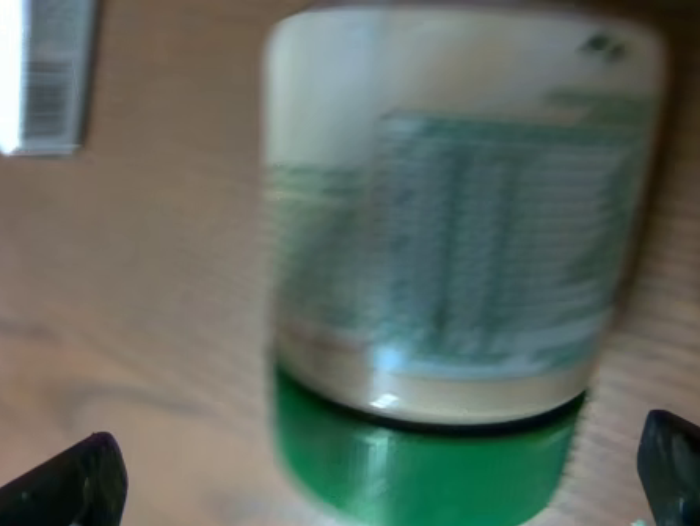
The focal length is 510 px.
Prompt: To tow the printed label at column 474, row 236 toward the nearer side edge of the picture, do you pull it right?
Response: yes

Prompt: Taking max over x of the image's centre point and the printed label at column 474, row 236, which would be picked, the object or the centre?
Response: the object

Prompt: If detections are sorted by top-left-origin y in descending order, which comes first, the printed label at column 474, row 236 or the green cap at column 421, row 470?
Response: the green cap

